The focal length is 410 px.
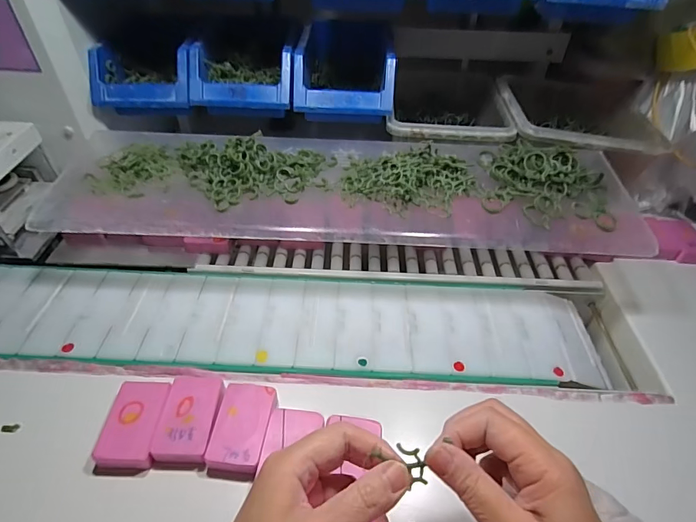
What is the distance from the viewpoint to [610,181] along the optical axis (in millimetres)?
466

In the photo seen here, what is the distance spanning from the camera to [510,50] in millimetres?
627

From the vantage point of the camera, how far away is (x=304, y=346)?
0.411 metres

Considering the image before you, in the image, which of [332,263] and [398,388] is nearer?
[398,388]

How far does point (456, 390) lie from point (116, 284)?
0.384 meters

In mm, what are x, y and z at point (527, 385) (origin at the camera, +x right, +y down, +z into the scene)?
(173, 119, 397)

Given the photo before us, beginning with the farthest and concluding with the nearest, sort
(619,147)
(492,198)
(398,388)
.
1. (619,147)
2. (492,198)
3. (398,388)

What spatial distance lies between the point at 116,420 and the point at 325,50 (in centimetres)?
53.3

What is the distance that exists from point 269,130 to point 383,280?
0.420 metres

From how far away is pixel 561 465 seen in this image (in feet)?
0.696

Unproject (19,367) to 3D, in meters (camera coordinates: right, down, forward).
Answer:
(-0.317, 0.103, 0.398)

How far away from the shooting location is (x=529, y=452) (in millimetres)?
217

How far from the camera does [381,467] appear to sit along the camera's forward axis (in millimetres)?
221

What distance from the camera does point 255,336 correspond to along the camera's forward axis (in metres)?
0.417

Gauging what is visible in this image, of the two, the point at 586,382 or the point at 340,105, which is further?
the point at 340,105

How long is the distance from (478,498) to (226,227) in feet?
1.032

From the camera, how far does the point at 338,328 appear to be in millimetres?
428

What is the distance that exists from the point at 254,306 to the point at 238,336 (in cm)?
4.0

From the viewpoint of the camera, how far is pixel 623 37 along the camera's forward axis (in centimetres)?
54.5

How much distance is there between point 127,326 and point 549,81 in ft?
2.216

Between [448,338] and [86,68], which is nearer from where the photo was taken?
[448,338]

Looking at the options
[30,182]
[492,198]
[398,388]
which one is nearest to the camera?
[398,388]

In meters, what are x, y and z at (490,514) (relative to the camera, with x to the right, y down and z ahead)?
(0.072, 0.128, 0.208)
